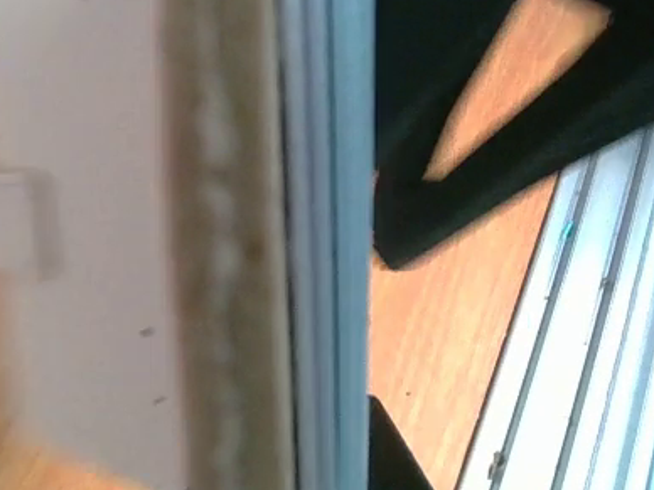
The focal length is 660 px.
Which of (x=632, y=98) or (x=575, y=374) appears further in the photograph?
(x=575, y=374)

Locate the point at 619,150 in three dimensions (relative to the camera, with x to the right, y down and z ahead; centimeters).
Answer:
(19.1, -6.2, 43.2)

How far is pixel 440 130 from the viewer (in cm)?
13.1

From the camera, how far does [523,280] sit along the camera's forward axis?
39.0 cm

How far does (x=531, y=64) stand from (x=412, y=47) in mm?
406

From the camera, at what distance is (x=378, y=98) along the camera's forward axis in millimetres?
83

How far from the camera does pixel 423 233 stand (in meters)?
0.13

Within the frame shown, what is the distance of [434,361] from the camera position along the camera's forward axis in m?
0.36

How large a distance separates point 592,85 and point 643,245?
1.122 feet

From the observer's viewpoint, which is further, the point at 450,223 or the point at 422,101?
the point at 450,223

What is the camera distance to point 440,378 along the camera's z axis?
1.185 feet

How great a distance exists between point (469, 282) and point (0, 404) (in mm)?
257

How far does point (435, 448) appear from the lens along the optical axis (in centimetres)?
34.8

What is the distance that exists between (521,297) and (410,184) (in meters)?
0.28

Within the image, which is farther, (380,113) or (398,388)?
(398,388)

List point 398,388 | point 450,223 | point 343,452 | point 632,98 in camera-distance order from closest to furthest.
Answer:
point 343,452 → point 632,98 → point 450,223 → point 398,388

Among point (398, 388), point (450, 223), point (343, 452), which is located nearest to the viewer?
point (343, 452)

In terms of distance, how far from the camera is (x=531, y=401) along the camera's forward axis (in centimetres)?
36.4

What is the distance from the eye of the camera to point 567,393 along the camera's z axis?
1.207ft

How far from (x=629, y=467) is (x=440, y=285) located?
13.4 cm

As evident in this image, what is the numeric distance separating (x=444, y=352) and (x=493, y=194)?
263mm

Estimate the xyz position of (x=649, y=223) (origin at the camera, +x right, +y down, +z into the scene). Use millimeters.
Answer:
(200, -14, 413)

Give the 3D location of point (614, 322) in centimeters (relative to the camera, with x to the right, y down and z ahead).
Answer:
(16.5, 4.4, 38.6)
